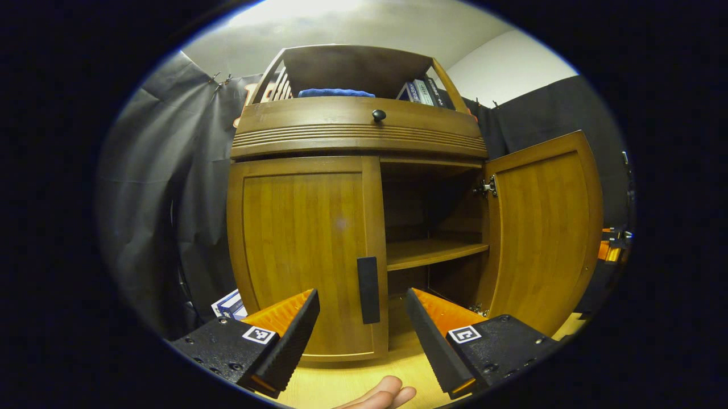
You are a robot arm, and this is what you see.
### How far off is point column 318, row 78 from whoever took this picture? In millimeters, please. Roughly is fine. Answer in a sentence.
That's 543 millimetres.

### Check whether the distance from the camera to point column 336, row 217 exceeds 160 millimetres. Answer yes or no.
yes

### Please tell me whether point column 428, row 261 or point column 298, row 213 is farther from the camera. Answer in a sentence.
The farther one is point column 428, row 261.

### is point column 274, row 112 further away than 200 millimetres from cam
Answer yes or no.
yes

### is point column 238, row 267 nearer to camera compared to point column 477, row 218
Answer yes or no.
yes

